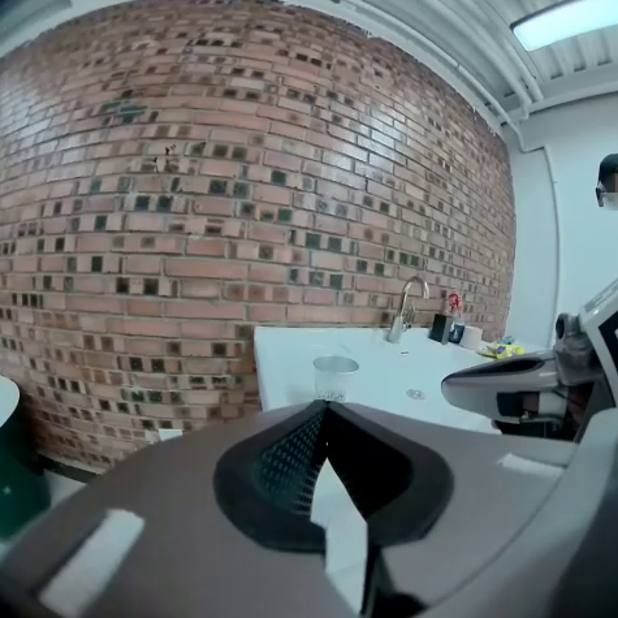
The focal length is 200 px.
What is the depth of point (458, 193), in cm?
85.6
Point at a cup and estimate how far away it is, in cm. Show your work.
Position in the image: (332, 371)
Edges: (315, 378), (350, 378)
Apparent span = 350 - 315 = 35 px
Real span: about 5.3 cm
Depth = focal length * real span / apparent span = 200 * 5.3 / 35 = 30.3 cm
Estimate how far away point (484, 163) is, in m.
0.956
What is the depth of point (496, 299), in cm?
115.6
